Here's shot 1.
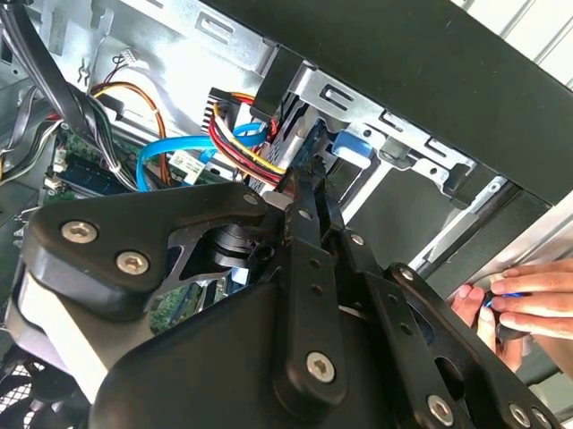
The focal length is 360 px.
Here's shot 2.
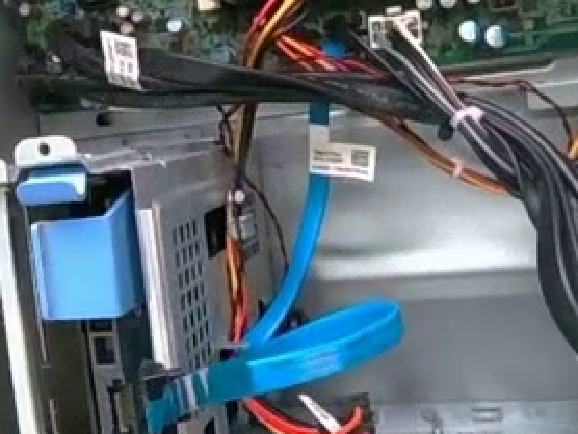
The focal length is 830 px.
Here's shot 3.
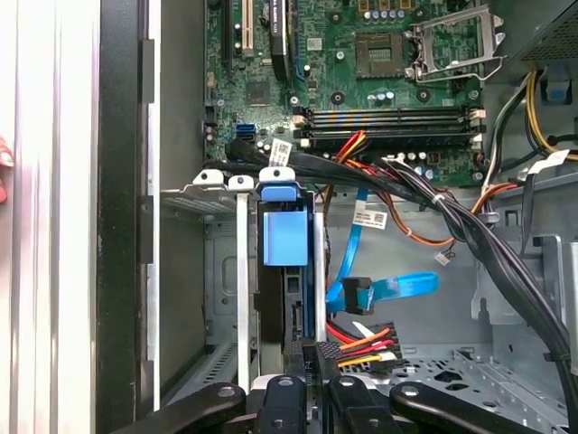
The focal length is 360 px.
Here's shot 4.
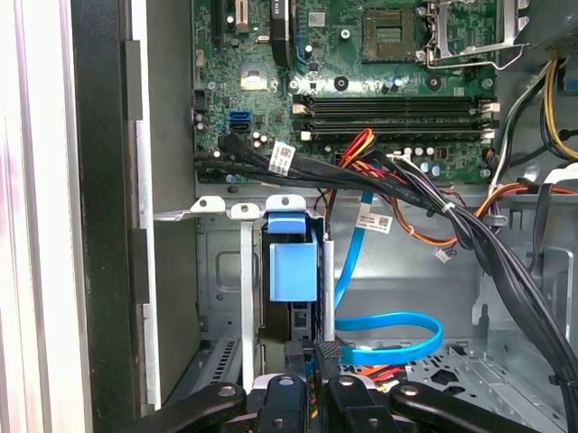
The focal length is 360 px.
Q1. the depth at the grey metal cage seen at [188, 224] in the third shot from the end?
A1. 252 millimeters.

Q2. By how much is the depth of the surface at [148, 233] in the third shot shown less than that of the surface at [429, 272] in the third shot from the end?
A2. 184 millimeters.

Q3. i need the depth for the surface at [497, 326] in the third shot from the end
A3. 349 millimeters.

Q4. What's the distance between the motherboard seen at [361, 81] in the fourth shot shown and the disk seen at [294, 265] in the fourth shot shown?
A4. 195 millimeters.

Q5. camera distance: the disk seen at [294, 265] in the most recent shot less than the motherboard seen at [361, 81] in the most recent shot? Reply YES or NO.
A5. YES.

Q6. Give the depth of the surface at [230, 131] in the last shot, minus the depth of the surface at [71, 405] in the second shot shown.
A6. 70 millimeters.

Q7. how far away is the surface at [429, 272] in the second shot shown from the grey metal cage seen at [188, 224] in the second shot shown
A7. 135 millimeters.

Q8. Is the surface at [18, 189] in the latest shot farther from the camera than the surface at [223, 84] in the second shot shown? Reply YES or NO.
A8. NO.

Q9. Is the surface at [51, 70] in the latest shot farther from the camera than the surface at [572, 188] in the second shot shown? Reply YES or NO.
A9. NO.

